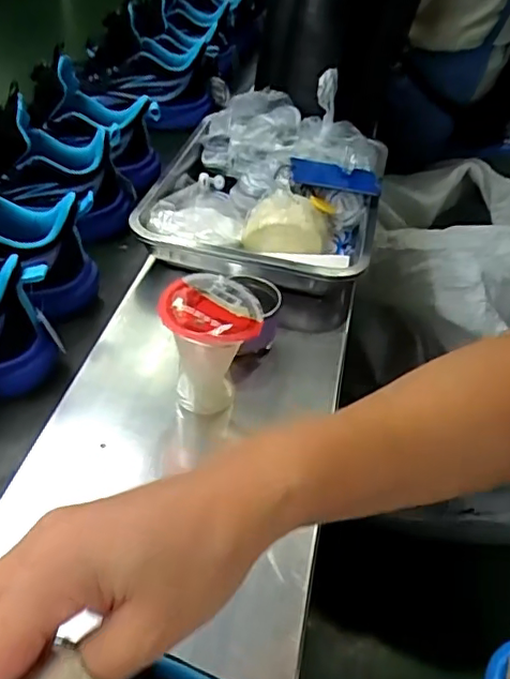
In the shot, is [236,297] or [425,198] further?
[425,198]

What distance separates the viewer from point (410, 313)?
3.323 ft

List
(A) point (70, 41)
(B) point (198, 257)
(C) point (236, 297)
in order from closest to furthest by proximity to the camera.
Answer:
(C) point (236, 297)
(B) point (198, 257)
(A) point (70, 41)

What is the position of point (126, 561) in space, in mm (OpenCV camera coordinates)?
(-42, 73, 193)

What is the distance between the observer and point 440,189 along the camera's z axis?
128.8 cm

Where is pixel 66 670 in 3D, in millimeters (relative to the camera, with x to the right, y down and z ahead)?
(-61, 107, 188)

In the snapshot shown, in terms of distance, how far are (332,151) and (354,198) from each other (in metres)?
0.086

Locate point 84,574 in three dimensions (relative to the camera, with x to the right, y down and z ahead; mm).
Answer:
(-56, 76, 190)

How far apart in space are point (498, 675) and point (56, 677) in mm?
476

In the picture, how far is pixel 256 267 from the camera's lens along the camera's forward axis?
0.628 metres

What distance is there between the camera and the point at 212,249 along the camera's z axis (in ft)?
2.093

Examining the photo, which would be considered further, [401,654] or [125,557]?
[401,654]

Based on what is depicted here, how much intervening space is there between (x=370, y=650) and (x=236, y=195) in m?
0.827

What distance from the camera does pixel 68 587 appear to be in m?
0.188

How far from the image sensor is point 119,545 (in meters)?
0.195

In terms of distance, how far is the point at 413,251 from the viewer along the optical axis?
1.017 m

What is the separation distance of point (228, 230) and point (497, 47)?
37.91 inches

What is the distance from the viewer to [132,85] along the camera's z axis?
1.007 metres

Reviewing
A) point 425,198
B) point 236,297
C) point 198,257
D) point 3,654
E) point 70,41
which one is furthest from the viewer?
point 70,41

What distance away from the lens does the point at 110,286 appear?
70.4cm

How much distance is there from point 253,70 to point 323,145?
503 mm

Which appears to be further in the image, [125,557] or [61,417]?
[61,417]

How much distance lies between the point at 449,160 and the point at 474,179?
0.072m
